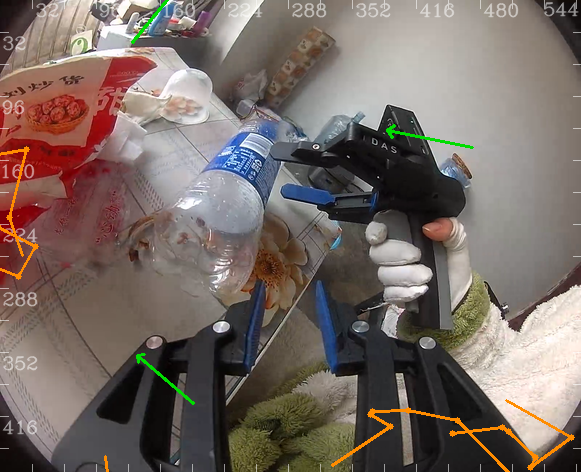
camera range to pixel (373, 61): 117 cm.
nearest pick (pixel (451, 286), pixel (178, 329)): Pixel (178, 329).
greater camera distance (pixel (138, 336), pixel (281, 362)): Pixel (281, 362).
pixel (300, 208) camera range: 29 cm.
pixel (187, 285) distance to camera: 15 cm.
